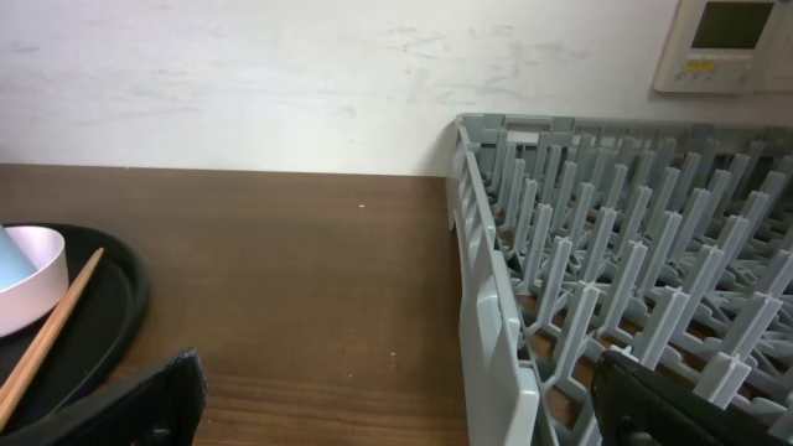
Query: From the tips of the fingers, how far forward along the approach axis is the chopstick near x=29, y=364? I need it in millimeters. Return JSON.
Result: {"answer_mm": 140}
Query: How far ahead along the tool axis is the dishwasher rack near x=592, y=242 from the TCP? I need it in millimeters. Return JSON.
Result: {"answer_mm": 246}
Query: how far left-right is the dishwasher rack near x=592, y=242 relative to the hand
I need it in millimeters. Return JSON. Count right as positive.
Result: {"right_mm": 176}
